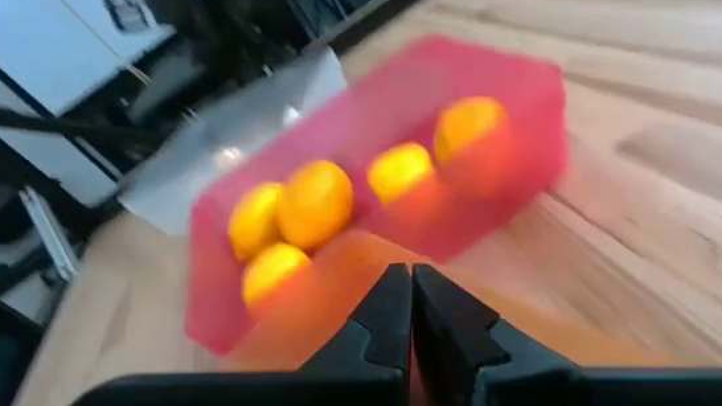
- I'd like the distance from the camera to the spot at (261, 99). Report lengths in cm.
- 57.4 cm.
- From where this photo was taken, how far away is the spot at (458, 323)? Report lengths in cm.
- 7.2 cm.
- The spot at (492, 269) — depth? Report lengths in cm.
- 24.4 cm.
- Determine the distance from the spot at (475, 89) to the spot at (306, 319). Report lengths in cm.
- 23.2 cm.
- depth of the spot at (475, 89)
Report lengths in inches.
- 13.4 in.
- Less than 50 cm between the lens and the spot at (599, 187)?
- Yes.
